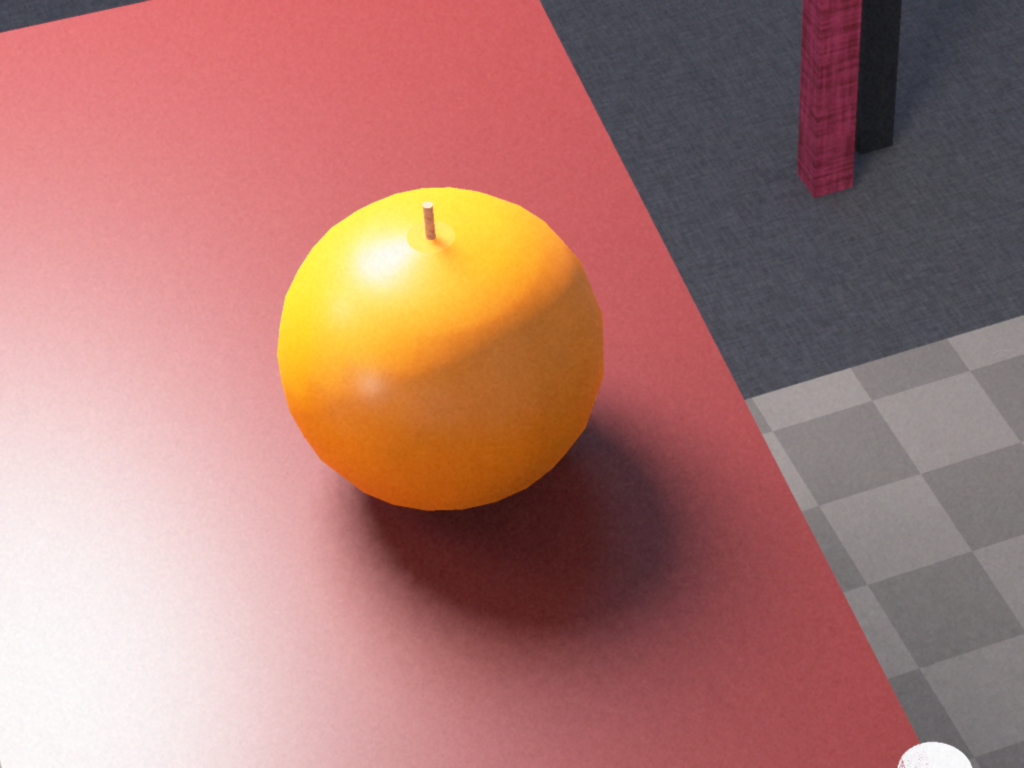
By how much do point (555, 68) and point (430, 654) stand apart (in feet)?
0.749

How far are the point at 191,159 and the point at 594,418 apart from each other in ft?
0.529

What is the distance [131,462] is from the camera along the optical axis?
700mm

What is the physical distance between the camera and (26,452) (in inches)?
27.73

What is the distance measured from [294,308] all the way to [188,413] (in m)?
0.072

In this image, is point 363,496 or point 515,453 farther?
point 363,496

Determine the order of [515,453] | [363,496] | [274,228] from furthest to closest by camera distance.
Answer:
[274,228], [363,496], [515,453]

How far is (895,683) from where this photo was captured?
103.2 cm

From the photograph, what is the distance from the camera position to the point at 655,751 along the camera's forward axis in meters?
0.625

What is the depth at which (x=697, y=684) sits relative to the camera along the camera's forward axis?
2.094ft

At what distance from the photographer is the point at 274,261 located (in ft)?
2.469

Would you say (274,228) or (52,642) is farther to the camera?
(274,228)

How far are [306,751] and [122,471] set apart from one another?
0.351 feet

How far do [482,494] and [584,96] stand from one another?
0.185m

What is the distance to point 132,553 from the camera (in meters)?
0.677

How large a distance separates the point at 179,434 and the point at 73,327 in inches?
2.12

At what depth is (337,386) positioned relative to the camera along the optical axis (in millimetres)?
638

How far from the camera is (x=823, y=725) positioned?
628mm

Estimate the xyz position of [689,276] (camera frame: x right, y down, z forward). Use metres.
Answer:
(0.143, -0.087, 2.161)

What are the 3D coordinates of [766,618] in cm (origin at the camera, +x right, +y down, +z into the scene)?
(6.2, 5.7, 65.1)

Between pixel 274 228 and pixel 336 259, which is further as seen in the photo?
pixel 274 228

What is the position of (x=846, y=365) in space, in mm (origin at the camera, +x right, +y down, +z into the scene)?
(260, -14, 2080)

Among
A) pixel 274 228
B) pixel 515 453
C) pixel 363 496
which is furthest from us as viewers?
pixel 274 228
